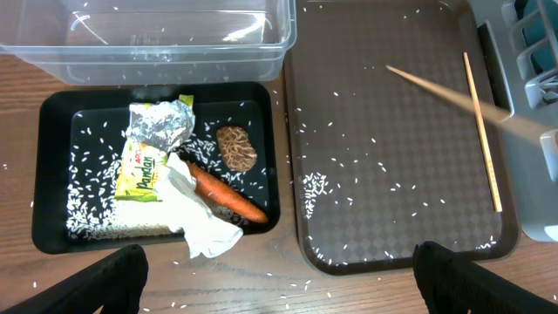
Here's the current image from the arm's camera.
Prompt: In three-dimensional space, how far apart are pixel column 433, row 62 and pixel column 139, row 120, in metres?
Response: ~0.425 m

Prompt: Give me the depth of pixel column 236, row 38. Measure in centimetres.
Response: ~40.9 cm

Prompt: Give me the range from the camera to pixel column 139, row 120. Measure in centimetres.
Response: ~35.3 cm

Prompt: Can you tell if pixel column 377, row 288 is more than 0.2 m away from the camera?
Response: Yes

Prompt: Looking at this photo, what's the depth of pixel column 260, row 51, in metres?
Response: ~0.311 m

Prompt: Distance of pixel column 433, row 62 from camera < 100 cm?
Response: Yes

